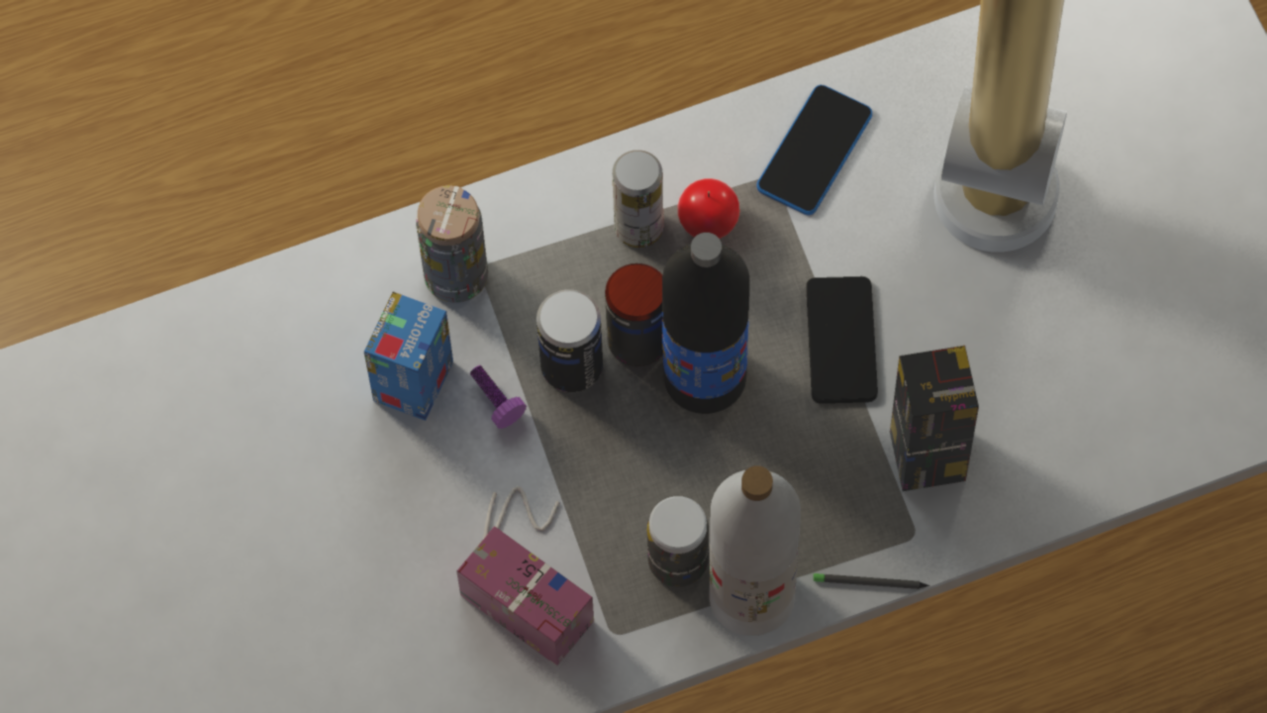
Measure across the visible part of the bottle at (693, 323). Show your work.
Actual span ≈ 8.6 cm
Endpoints: (662, 323), (747, 323)
Apparent span = 747 - 662 = 85 px
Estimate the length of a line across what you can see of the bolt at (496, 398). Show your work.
Actual span ≈ 7.3 cm
Endpoints: (473, 368), (515, 421)
Apparent span = sqrt((515 - 473)^2 + (421 - 368)^2) = 68 px
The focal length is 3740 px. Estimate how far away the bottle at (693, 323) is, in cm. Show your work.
Distance = focal length * actual span / apparent span = 3740 * 8.6 / 85 = 378.4 cm
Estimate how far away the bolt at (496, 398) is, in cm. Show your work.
Distance = focal length * actual span / apparent span = 3740 * 7.3 / 68 = 401.5 cm
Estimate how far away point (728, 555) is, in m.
3.64
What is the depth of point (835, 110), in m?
4.06
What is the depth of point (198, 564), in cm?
385.9
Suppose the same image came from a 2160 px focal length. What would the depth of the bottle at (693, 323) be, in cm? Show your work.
Distance = focal length * actual span / apparent span = 2160 * 8.6 / 85 = 218.5 cm
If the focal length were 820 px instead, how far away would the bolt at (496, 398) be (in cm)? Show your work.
Distance = focal length * actual span / apparent span = 820 * 7.3 / 68 = 88.0 cm
